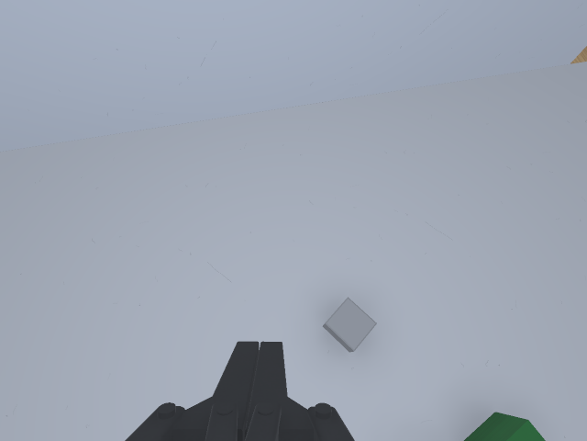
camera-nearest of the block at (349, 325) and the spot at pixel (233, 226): the block at (349, 325)
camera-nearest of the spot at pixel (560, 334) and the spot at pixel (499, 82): the spot at pixel (560, 334)
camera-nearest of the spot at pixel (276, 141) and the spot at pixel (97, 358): the spot at pixel (97, 358)
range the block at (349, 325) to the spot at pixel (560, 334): 7 inches
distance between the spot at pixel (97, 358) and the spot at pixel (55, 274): 4 inches
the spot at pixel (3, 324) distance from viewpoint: 11 inches
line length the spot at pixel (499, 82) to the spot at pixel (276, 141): 11 inches
